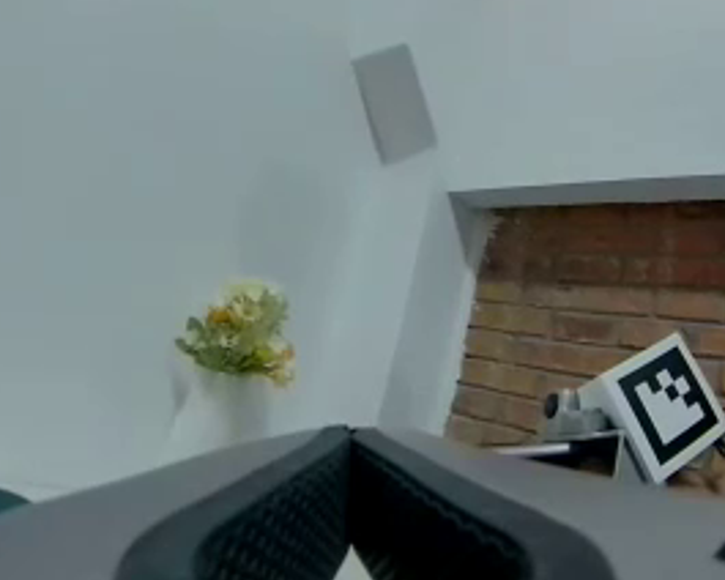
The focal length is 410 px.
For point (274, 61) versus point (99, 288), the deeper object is point (274, 61).
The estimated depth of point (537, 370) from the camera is 0.740 m.
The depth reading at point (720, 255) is 0.571 m.
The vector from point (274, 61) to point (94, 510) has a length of 0.730 m.
